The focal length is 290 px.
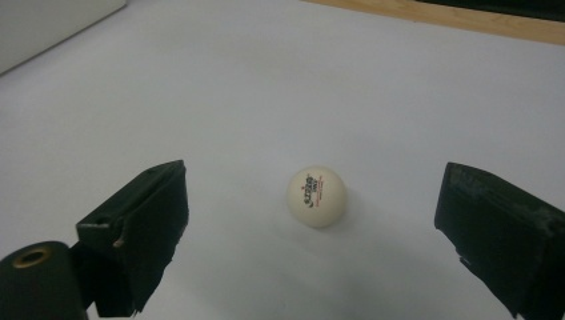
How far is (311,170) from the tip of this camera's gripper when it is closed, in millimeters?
74

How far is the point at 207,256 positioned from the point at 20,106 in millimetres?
297

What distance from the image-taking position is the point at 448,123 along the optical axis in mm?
252

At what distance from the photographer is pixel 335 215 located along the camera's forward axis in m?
0.181

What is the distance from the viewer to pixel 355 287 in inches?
7.00

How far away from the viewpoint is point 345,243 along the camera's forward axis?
0.195 m

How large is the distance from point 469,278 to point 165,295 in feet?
0.621

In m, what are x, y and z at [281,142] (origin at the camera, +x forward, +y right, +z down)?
(0.255, 0.000, -0.015)

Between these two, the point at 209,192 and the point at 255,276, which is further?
the point at 209,192

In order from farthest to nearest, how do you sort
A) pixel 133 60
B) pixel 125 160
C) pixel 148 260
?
pixel 133 60
pixel 125 160
pixel 148 260

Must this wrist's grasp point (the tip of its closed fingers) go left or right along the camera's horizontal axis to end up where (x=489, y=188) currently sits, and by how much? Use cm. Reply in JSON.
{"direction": "right", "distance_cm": 4.2}

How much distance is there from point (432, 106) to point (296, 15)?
0.229m

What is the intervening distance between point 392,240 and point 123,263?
174 mm

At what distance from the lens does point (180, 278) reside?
189 mm

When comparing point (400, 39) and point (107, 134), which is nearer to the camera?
point (107, 134)

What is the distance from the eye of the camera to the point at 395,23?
364 mm

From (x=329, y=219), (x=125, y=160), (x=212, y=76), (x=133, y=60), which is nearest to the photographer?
(x=329, y=219)

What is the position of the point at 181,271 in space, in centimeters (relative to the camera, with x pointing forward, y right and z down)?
(19.2, -6.7, 7.4)

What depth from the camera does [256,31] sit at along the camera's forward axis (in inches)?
14.84

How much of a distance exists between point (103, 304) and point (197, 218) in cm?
15.3

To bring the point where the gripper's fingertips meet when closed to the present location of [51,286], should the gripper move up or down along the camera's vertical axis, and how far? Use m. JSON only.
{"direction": "down", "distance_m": 0.016}

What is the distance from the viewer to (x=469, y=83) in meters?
0.282

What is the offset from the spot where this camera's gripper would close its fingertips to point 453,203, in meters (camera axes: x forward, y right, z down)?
(-0.031, 0.040, 0.006)

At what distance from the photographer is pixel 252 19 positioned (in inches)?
15.67

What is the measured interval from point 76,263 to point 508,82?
355mm

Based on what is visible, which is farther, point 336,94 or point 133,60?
point 133,60

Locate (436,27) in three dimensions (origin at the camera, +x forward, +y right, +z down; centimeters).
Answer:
(35.0, 18.8, -16.1)
